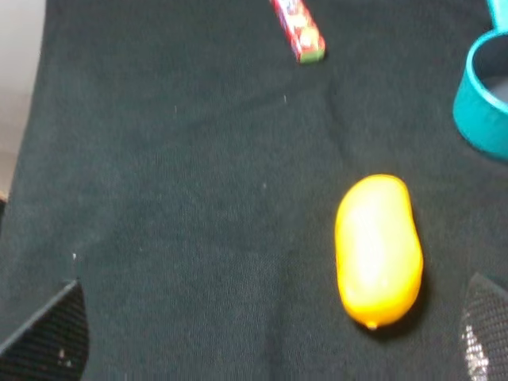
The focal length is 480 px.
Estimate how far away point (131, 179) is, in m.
0.431
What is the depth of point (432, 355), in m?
0.341
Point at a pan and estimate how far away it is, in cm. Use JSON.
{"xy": [484, 104], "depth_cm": 39.3}
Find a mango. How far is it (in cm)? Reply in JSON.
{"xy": [379, 250], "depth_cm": 33.2}
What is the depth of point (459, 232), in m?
0.390
